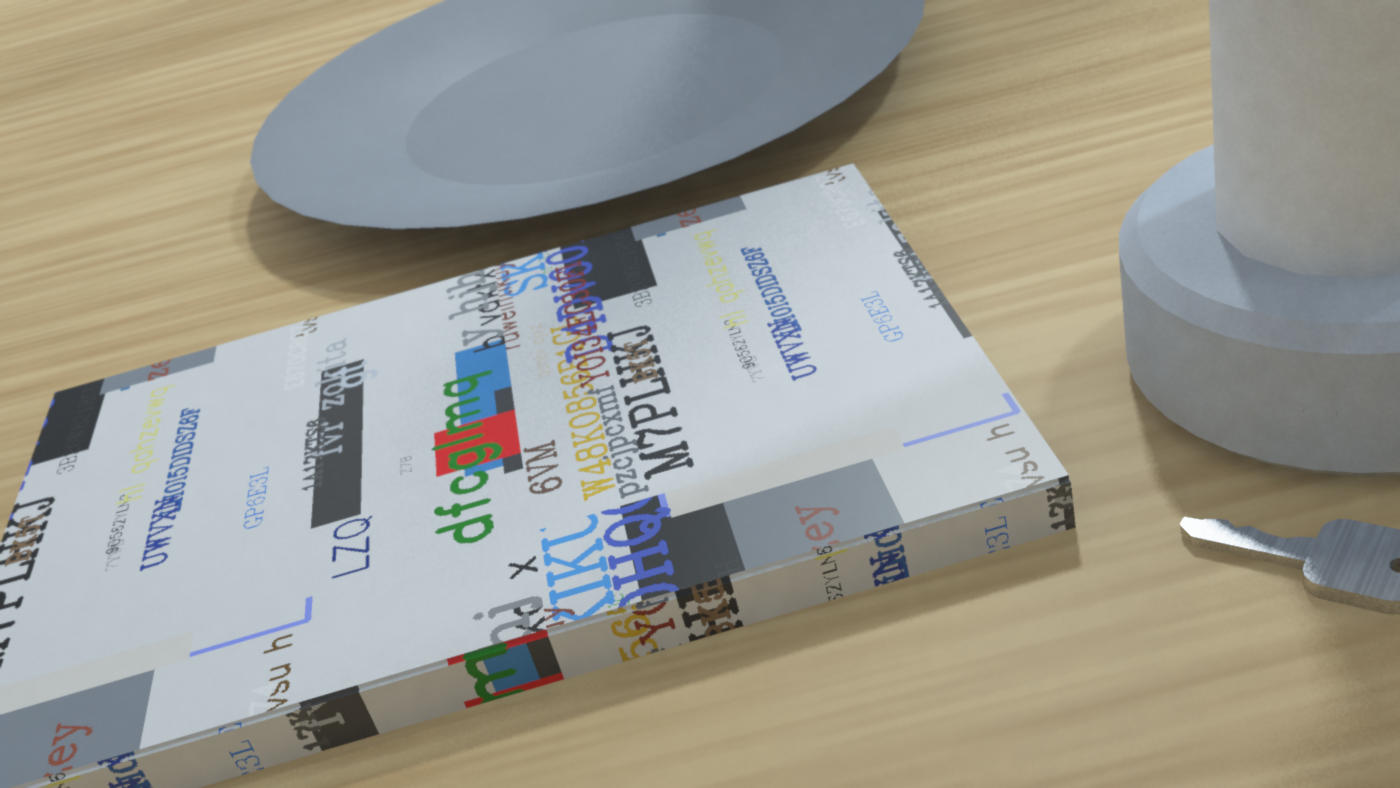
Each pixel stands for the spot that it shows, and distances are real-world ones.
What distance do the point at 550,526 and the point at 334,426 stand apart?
80mm

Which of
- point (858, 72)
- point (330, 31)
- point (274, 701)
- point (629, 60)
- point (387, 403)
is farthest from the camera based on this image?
point (330, 31)

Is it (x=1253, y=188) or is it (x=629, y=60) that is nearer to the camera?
(x=1253, y=188)

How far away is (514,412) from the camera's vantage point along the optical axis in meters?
0.347

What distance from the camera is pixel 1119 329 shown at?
34.3 cm

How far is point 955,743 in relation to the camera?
253 millimetres

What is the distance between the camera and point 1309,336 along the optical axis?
27.0 centimetres

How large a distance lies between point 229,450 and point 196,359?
0.178 feet

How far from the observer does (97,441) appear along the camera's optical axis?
380mm

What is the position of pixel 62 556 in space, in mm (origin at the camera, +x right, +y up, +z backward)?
(-145, -37, -339)

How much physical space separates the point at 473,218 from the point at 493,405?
9.6cm

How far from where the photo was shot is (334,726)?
0.283 meters

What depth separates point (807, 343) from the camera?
34.4 cm

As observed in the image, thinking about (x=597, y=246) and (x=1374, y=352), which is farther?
(x=597, y=246)

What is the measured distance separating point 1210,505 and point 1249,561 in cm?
1.7

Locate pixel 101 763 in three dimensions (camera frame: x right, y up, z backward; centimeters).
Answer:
(-11.2, -6.9, -27.9)

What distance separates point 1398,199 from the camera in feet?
0.880
